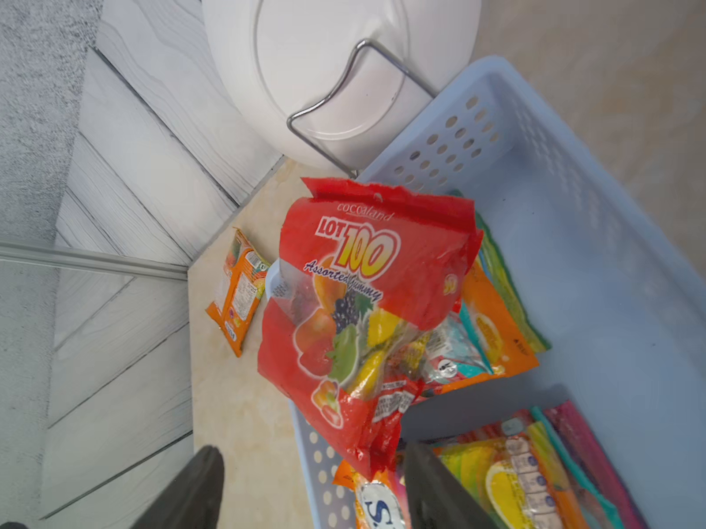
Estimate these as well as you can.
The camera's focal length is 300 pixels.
Can you tell me if the light blue basket near [645, 359] is right or left of the red candy bag near [377, 247] in this shot?
Right
Moving 20 cm along the pointing direction, do the gripper's fingertips undershoot the red candy bag near [377, 247]? Return a boolean.
False
Where is the red candy bag near [377, 247] vertically in the frame compared to the light blue basket near [645, 359], up or down?
Up
